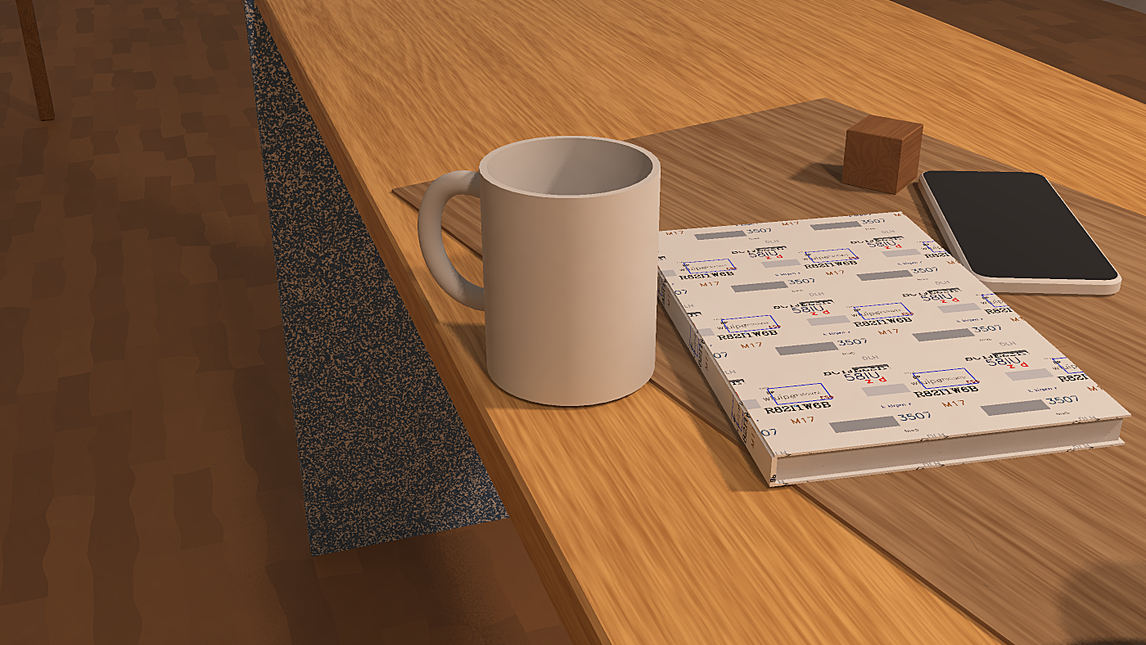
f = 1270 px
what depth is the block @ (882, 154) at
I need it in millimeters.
702 mm.
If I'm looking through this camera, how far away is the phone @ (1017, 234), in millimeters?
636 mm.
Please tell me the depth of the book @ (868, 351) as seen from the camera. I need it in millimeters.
516 mm.
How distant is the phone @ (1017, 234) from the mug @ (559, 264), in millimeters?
279 mm.
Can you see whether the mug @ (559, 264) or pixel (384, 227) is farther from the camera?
Pixel (384, 227).
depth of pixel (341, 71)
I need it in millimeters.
939 mm.
